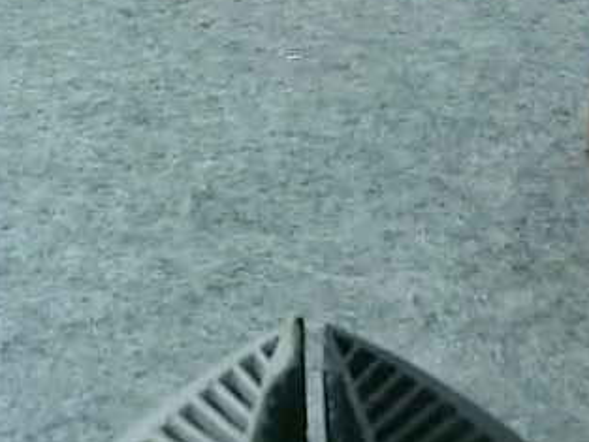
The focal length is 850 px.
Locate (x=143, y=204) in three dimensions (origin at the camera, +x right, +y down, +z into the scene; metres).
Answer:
(-0.054, -0.006, 0.318)

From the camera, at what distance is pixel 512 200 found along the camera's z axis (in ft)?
1.023

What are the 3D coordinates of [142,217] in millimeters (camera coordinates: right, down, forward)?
(-54, -1, 313)

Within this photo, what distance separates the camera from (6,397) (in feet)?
0.876

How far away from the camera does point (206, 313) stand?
28.2 centimetres

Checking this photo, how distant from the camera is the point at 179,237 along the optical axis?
0.305m

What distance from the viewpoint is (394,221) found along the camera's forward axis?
1.005 ft

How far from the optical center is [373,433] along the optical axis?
0.108 m

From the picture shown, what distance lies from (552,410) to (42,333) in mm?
161

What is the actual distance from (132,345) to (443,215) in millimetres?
117

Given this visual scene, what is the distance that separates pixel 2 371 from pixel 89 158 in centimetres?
9.4

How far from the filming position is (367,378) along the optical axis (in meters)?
0.121

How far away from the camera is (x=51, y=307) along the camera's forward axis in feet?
0.946

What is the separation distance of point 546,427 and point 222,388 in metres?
0.156

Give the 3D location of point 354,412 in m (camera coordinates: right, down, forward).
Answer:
(0.008, 0.026, 0.114)

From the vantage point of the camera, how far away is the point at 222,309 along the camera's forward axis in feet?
0.925
